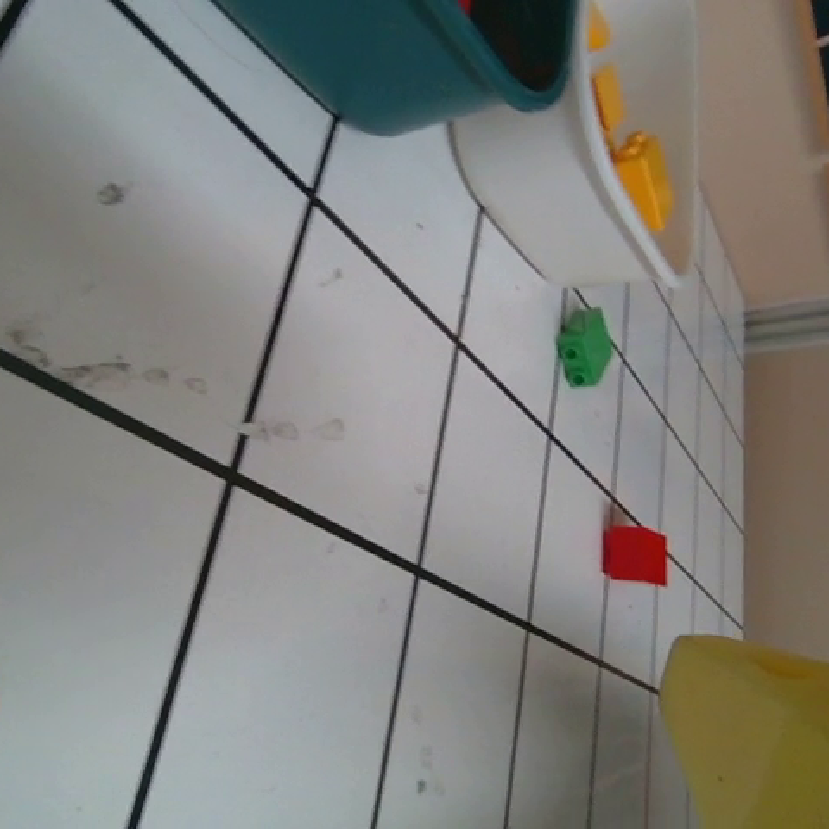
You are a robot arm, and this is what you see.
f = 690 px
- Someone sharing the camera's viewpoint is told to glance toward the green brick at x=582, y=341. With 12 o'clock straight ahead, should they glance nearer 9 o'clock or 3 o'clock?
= 3 o'clock
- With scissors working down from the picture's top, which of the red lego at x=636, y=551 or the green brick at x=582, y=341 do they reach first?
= the green brick
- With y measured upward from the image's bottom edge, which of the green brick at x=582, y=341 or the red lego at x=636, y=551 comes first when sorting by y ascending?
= the red lego
